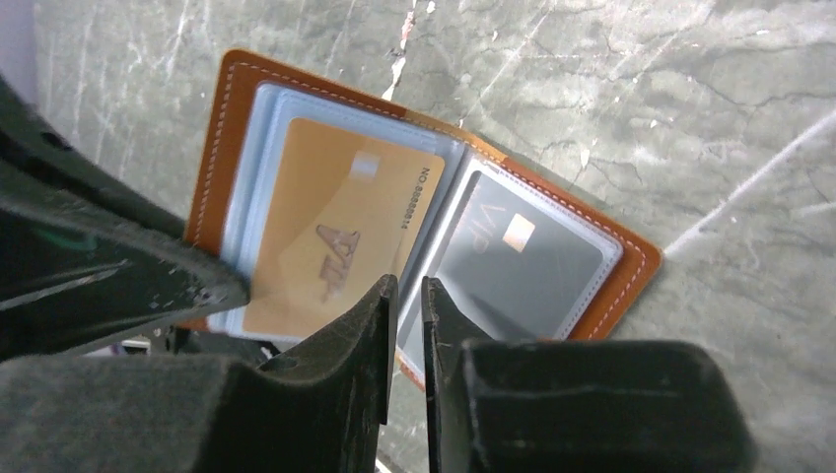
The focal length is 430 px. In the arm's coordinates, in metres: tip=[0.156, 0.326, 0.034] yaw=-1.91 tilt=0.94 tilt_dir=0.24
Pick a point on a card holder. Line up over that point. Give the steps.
Card holder: pixel (547, 270)
Going straight down, the gripper lands at: (452, 274)
Offset right in the picture ≈ 0.043 m
Offset up in the picture ≈ 0.009 m
Picture right, in the arm's axes = (cos(yaw), sin(yaw)) = (cos(-1.91), sin(-1.91)) = (-0.333, -0.943)
Picture up, in the arm's axes = (-sin(yaw), cos(yaw)) = (0.943, -0.333)
Move = offset right * picture right + offset up * picture up = 0.043 * (-0.333, -0.943) + 0.009 * (0.943, -0.333) = (-0.006, -0.044) m
New position = tip + move = (0.156, 0.326) + (-0.006, -0.044) = (0.150, 0.282) m
Distance to move = sqrt((-0.006)^2 + (-0.044)^2) = 0.044 m
Already lined up (within 0.02 m)? 0.044 >= 0.02, so no
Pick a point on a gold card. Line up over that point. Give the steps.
Gold card: pixel (355, 181)
Going straight down, the gripper lands at: (452, 274)
Offset right in the picture ≈ -0.012 m
Offset up in the picture ≈ 0.036 m
Picture right, in the arm's axes = (cos(yaw), sin(yaw)) = (cos(-1.91), sin(-1.91)) = (-0.333, -0.943)
Picture up, in the arm's axes = (-sin(yaw), cos(yaw)) = (0.943, -0.333)
Move = offset right * picture right + offset up * picture up = -0.012 * (-0.333, -0.943) + 0.036 * (0.943, -0.333) = (0.038, -0.001) m
New position = tip + move = (0.156, 0.326) + (0.038, -0.001) = (0.194, 0.325) m
Distance to move = sqrt(0.038^2 + (-0.001)^2) = 0.038 m
Already lined up (within 0.02 m)? 0.038 >= 0.02, so no
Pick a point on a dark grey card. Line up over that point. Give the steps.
Dark grey card: pixel (521, 268)
Going straight down, the gripper lands at: (452, 274)
Offset right in the picture ≈ 0.033 m
Offset up in the picture ≈ 0.008 m
Picture right, in the arm's axes = (cos(yaw), sin(yaw)) = (cos(-1.91), sin(-1.91)) = (-0.333, -0.943)
Picture up, in the arm's axes = (-sin(yaw), cos(yaw)) = (0.943, -0.333)
Move = offset right * picture right + offset up * picture up = 0.033 * (-0.333, -0.943) + 0.008 * (0.943, -0.333) = (-0.003, -0.034) m
New position = tip + move = (0.156, 0.326) + (-0.003, -0.034) = (0.153, 0.292) m
Distance to move = sqrt((-0.003)^2 + (-0.034)^2) = 0.034 m
Already lined up (within 0.02 m)? 0.034 >= 0.02, so no
